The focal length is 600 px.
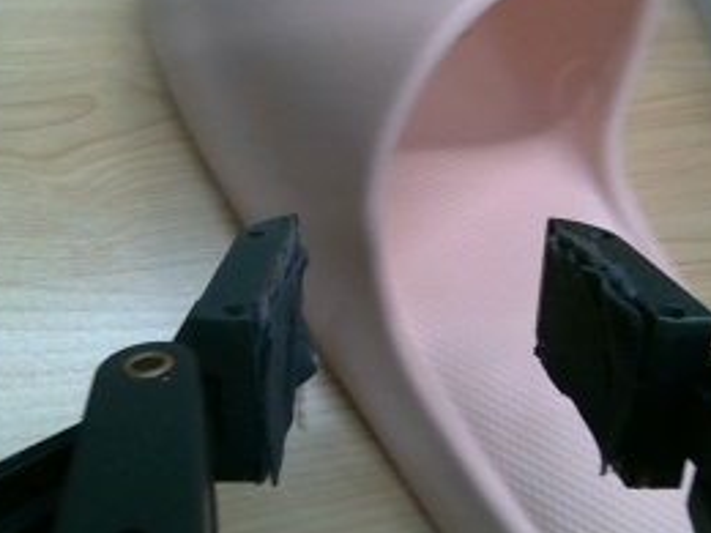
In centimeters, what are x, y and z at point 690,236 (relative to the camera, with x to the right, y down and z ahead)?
(11.5, -1.0, 20.1)

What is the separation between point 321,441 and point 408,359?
3.0cm

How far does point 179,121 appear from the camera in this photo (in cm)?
16.8

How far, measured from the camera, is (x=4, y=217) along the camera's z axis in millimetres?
147

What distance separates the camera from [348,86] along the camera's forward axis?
0.378ft

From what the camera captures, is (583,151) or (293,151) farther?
(583,151)

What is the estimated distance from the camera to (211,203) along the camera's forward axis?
16.1cm

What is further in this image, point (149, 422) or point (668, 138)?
point (668, 138)

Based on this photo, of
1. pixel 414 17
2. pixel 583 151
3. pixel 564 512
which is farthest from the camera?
pixel 583 151

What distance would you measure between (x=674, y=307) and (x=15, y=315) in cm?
13.7

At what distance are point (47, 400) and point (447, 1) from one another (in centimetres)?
12.0

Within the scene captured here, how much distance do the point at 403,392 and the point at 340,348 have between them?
19 mm

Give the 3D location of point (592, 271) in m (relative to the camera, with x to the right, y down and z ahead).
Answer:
(0.035, 0.001, 0.087)

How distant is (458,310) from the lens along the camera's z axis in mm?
169

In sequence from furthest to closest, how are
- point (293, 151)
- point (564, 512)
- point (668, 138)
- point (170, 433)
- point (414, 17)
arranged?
1. point (668, 138)
2. point (564, 512)
3. point (293, 151)
4. point (414, 17)
5. point (170, 433)

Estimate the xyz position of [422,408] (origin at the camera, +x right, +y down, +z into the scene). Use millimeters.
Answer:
(16, 34, 143)

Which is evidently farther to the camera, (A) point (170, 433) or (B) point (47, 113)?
(B) point (47, 113)

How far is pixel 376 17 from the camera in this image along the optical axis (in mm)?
111

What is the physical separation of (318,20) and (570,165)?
10.7 cm

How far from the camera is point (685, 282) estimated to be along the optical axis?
0.193 m

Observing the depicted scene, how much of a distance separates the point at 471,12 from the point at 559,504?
4.83 inches

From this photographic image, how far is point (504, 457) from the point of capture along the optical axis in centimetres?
15.7

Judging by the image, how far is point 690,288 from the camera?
19.3cm
